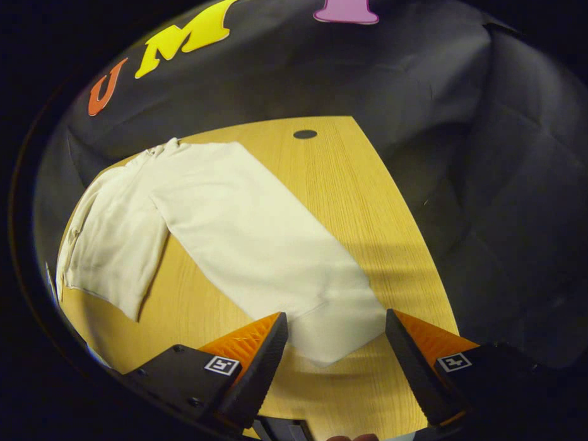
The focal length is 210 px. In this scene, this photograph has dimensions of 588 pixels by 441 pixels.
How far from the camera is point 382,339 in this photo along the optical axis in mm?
140

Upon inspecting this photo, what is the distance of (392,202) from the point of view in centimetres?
25.8

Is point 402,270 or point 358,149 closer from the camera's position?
point 402,270

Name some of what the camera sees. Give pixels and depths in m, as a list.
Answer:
- table (366, 202): 0.264 m

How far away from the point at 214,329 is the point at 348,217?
0.22 metres

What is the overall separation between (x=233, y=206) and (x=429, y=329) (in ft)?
0.91

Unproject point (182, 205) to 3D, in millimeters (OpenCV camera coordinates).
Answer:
(-189, -29, 301)

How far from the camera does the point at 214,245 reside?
0.24 meters

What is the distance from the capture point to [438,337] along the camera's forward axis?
0.07 m

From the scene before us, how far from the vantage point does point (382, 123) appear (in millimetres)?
493

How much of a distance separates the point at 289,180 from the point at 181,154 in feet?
1.17

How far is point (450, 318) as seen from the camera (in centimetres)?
13.7

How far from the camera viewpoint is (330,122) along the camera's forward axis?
0.49 m

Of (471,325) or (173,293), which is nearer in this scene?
(173,293)

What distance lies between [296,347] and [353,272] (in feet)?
0.33

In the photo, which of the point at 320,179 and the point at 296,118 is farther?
the point at 296,118

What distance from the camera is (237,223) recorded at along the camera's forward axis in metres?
0.26

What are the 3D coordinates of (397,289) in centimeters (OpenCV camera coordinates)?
(10.1, 8.0, 17.4)
